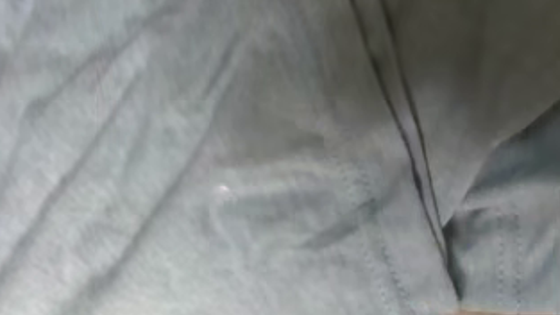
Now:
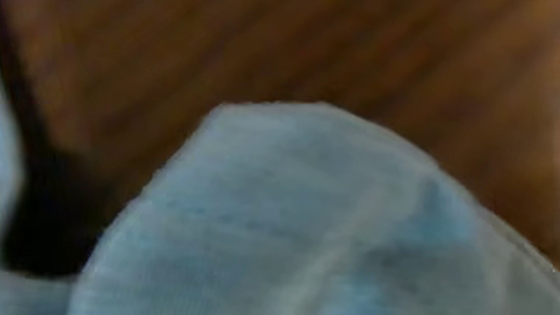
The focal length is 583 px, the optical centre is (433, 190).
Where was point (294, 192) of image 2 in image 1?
out of view
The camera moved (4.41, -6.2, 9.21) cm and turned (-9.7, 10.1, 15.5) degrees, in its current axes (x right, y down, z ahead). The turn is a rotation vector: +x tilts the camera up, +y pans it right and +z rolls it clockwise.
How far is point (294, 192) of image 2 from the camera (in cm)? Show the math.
In image 1: out of view, so can't triangulate
Depth by eye ≈ 8.2 cm
